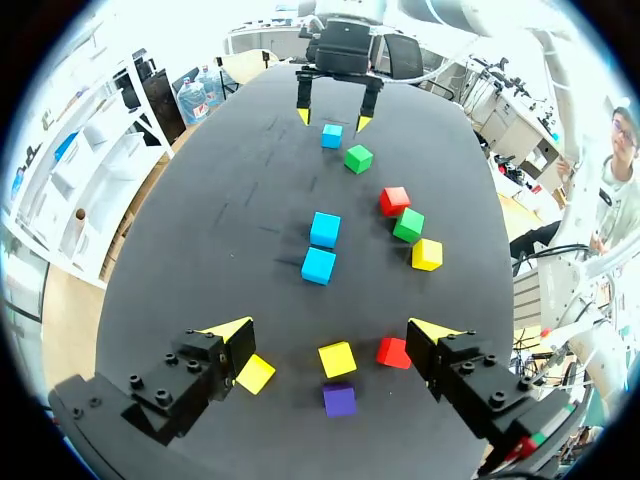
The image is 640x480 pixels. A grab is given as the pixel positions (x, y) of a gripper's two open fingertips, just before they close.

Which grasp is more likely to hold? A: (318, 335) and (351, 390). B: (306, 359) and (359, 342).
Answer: B

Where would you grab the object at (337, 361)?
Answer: [[311, 363], [358, 350]]

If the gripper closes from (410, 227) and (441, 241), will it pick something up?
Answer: No

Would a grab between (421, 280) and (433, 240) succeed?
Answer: Yes

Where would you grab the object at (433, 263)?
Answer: [[405, 253], [440, 267]]

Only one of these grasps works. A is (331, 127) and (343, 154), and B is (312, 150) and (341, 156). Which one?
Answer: A

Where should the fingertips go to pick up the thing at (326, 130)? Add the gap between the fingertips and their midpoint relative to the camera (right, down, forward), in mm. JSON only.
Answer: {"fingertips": [[316, 138], [346, 142]], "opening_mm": 52, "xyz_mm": [3, -183, 337]}

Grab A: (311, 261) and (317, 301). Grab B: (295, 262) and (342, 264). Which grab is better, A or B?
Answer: B

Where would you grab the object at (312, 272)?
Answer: [[296, 263], [339, 276]]

